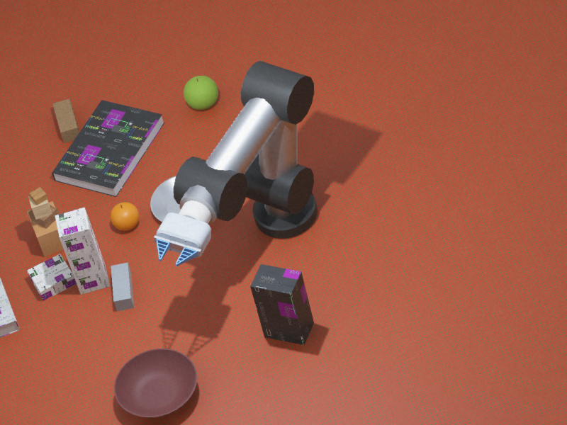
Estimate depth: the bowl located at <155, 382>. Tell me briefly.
Somewhere near 4.37 metres.
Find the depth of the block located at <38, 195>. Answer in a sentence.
It's about 4.58 metres away.
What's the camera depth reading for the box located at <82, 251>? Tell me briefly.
Maybe 4.47 metres.
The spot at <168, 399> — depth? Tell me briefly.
4.34 metres.
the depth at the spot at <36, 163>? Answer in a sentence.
The depth is 4.86 metres.
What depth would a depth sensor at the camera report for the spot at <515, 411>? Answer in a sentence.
It's 4.18 metres away.
